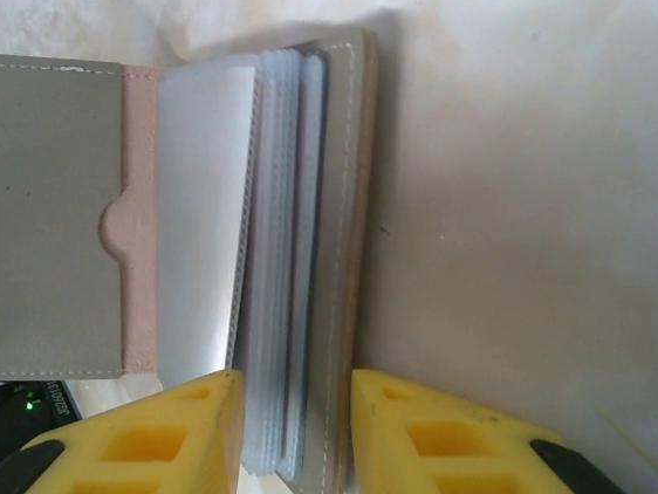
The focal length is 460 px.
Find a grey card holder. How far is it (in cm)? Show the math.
Pixel: (20, 153)
Edge pixels: (21, 57), (21, 378)
Span in the image = 378 - 57 = 321 px
Physical span ≈ 9.2 cm
Depth = focal length · physical span / span in the image = 460 · 9.2 / 321 = 13.2 cm
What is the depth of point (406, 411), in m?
0.072
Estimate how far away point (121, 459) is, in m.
0.068
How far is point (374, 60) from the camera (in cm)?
8.6
